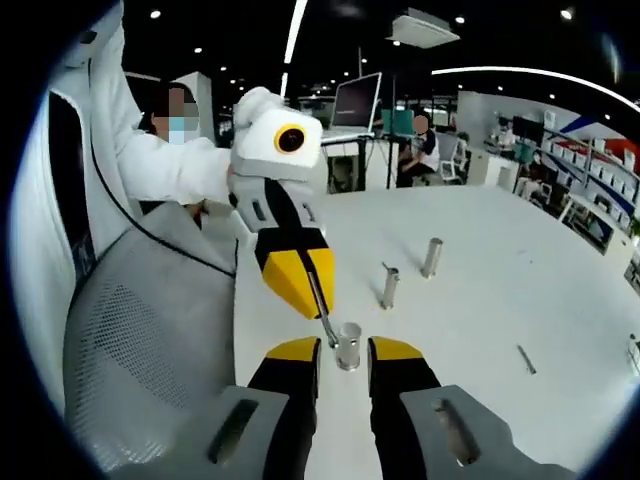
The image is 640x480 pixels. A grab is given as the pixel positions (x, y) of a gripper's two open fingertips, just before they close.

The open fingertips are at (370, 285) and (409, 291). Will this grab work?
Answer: Yes

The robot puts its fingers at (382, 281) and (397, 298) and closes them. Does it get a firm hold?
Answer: Yes

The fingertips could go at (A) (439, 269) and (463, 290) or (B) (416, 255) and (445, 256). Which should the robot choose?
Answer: B

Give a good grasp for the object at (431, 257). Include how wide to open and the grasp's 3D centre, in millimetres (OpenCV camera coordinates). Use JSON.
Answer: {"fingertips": [[422, 248], [444, 266]], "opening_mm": 52, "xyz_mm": [157, 19, 306]}

